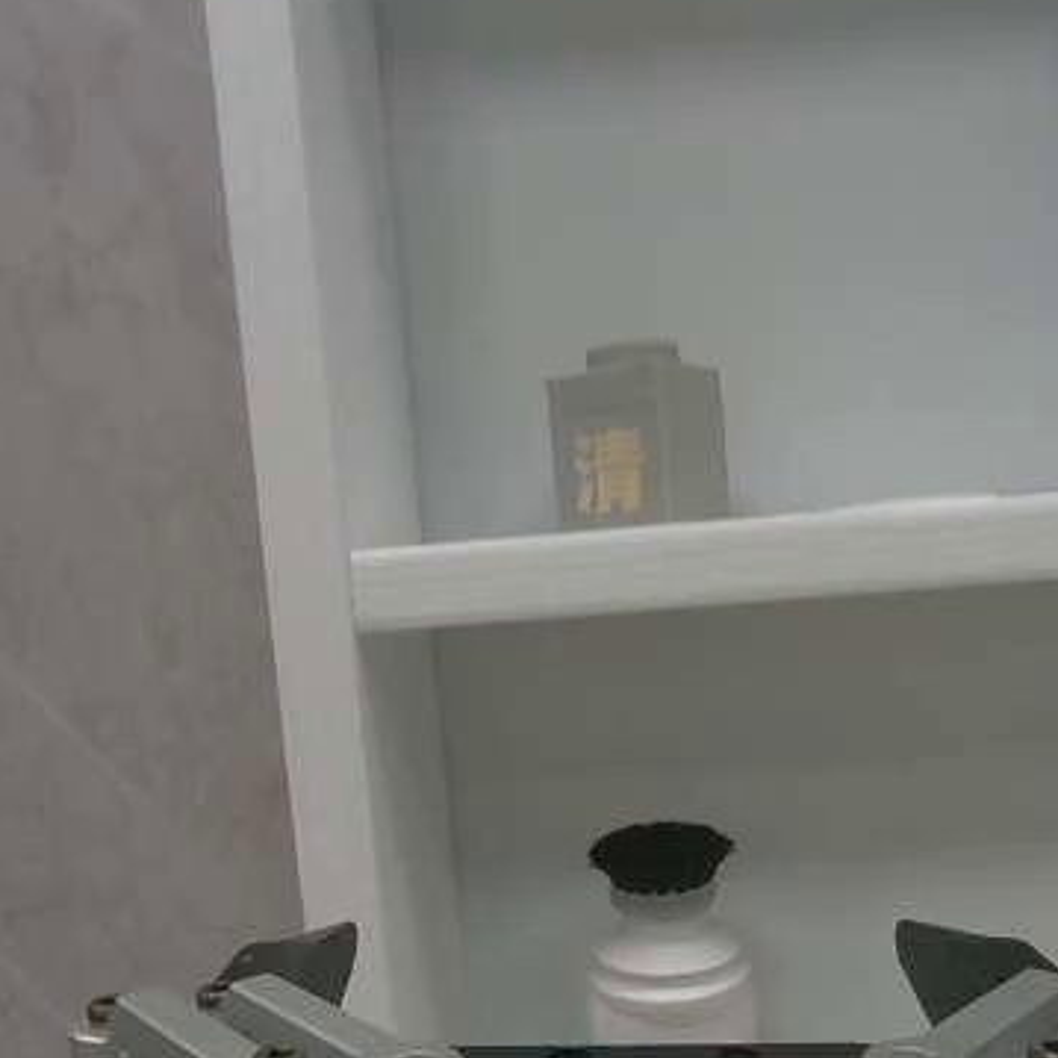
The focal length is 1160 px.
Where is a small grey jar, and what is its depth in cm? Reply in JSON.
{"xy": [638, 437], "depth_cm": 27.2}
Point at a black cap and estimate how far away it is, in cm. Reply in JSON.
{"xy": [661, 856], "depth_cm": 28.3}
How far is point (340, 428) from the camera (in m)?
0.24
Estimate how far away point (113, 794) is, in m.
0.35
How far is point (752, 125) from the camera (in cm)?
31.3
